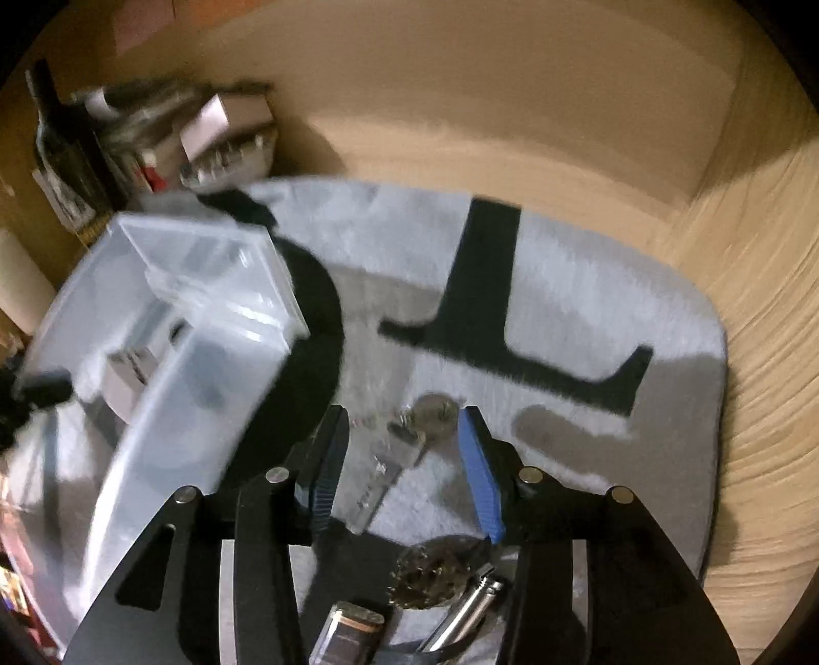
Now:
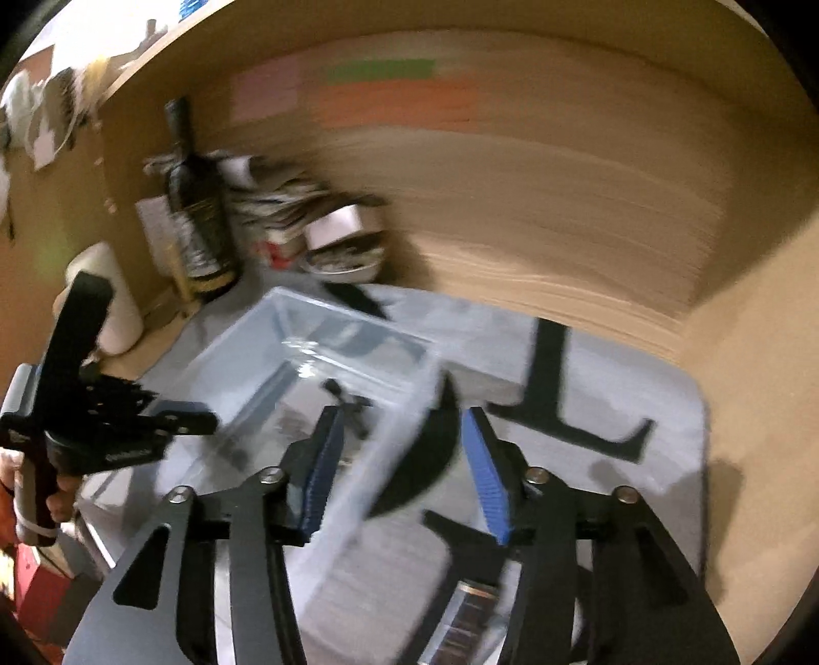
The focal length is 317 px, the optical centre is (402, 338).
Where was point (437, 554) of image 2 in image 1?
[308, 557]
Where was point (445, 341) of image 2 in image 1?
[340, 238]
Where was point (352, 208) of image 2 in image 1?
[220, 102]
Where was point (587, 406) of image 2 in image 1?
[549, 328]
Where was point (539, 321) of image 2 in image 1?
[478, 202]
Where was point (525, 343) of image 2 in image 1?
[454, 232]
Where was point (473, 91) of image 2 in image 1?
out of view
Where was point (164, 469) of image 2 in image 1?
[60, 449]
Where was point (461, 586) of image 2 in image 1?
[340, 604]
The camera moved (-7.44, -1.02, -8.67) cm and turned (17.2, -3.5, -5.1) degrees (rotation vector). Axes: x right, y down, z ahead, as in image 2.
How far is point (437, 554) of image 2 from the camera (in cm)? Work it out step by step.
Match in image 1: (308, 557)
Lens distortion: too large to triangulate
Estimated depth ≈ 17.6 cm
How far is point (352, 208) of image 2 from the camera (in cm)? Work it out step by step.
Match in image 1: (220, 102)
Lens distortion: too large to triangulate
Estimated depth ≈ 34.2 cm
